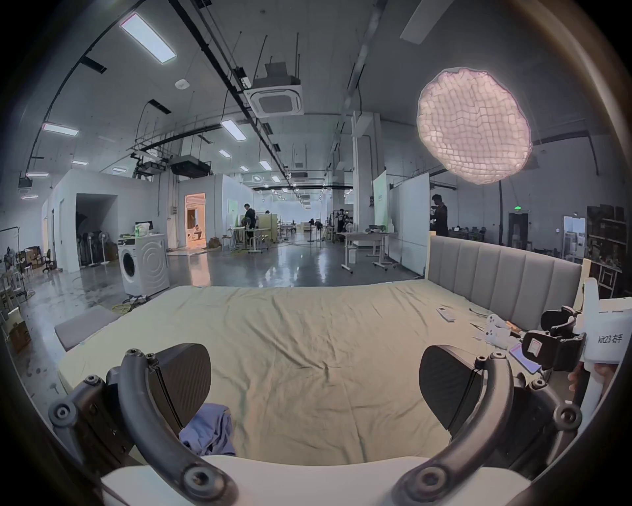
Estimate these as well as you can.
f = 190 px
### How far is the spot at column 305, row 164 to the spot at column 353, row 321 (meters)? Leave out the unit.
8.44

### How far is the spot at column 391, row 332 to the spot at column 226, row 221 (meters)? Leave out the unit.
7.43

### How far is the spot at column 369, row 237 to the spot at column 208, row 211 (meters)? Leave out the unit.
6.26

### i need the depth for the spot at column 353, row 321
[meters] Leave out the unit.
0.80

### Which is nearer in depth, the spot at column 305, row 164 or the spot at column 369, row 237?
spot at column 369, row 237

### Can you tell me whether the spot at column 391, row 332 or the spot at column 226, row 221 is closer to the camera?
spot at column 391, row 332

### distance camera the spot at column 227, row 239
[meters] Leave out the unit.
6.43

### Depth to the spot at column 208, row 211, please. [meters] Leave out the unit.
6.57

